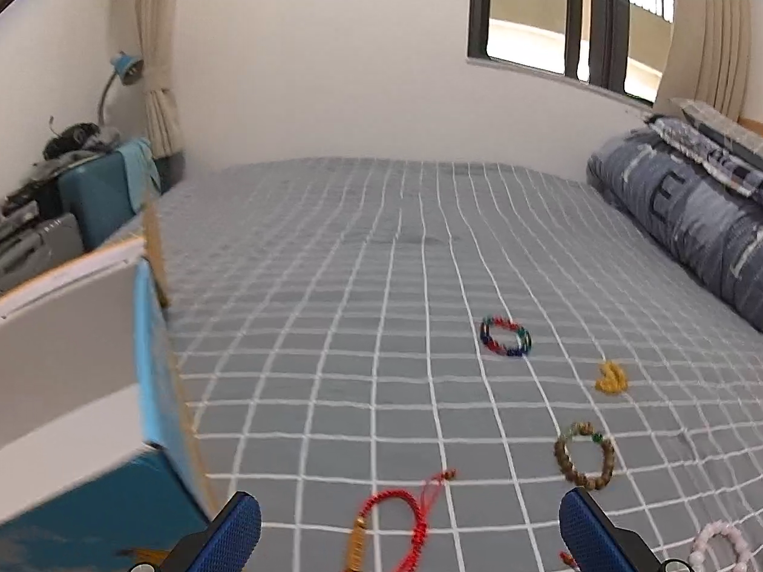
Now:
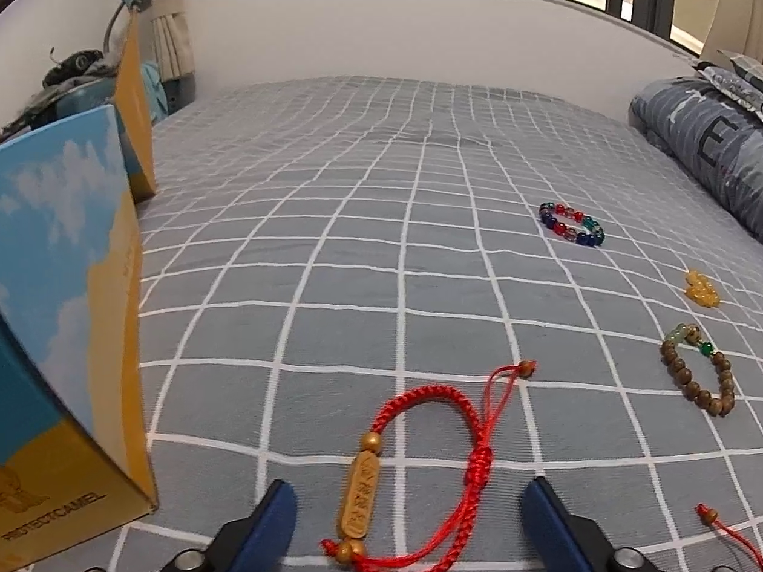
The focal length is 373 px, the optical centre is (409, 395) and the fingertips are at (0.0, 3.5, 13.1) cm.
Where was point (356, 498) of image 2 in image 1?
[354, 551]
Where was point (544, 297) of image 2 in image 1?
[469, 418]
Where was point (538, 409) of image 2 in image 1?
[455, 499]
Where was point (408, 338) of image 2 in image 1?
[378, 459]
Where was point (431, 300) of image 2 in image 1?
[393, 429]
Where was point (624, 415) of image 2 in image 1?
[514, 498]
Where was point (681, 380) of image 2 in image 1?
[564, 468]
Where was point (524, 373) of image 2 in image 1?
[448, 477]
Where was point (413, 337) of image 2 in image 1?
[381, 456]
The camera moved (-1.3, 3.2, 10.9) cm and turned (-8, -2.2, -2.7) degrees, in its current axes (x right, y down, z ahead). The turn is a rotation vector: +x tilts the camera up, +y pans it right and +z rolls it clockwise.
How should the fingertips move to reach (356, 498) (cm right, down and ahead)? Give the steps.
In image 1: (354, 551)
Lens distortion: small
With the camera's turn undone = (354, 551) rotated by (8, 2.2, 2.7) degrees = (365, 490)
Parallax in x = 365 − 356 = 9 px, too small to triangulate
Depth by eye ≈ 10.7 cm
Right of the camera ≈ -1.6 cm
Down from the camera ≈ 3.1 cm
Offset = (right, down, depth) − fingertips = (-1.6, 3.1, 10.7) − (0.0, 3.5, 13.1) = (-1.6, -0.4, -2.4) cm
Between the fingers? maybe
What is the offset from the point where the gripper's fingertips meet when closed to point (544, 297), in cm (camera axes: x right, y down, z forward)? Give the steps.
In image 1: (469, 418)
Lens distortion: too large to triangulate
Depth by eye ≈ 18.8 cm
Right of the camera ≈ 7.3 cm
Down from the camera ≈ -5.3 cm
Offset = (right, down, depth) − fingertips = (7.3, -5.3, 18.8) − (0.0, 3.5, 13.1) = (7.3, -8.8, 5.7) cm
Between the fingers? no
